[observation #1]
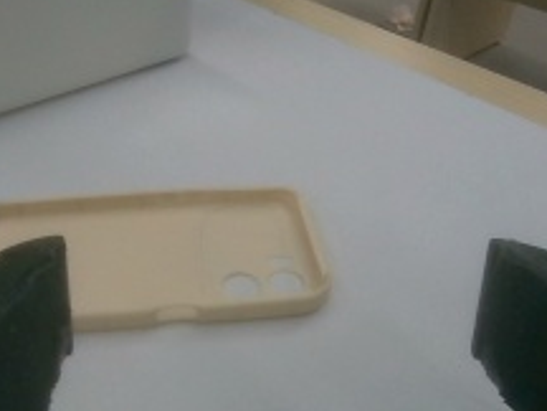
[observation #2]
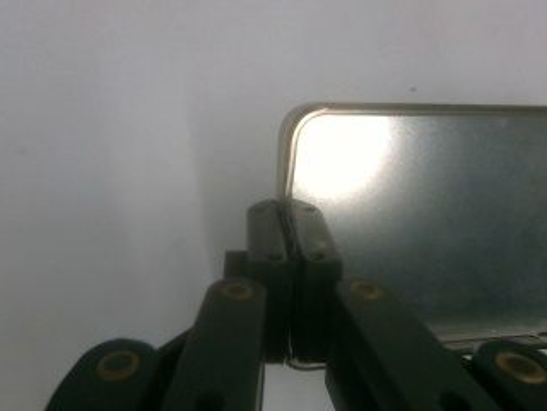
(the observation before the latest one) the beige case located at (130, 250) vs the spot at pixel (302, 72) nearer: beige case located at (130, 250)
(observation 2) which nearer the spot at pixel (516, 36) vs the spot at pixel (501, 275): spot at pixel (501, 275)
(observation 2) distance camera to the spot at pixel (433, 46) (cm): 17.5
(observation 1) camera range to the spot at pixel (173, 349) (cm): 22.2
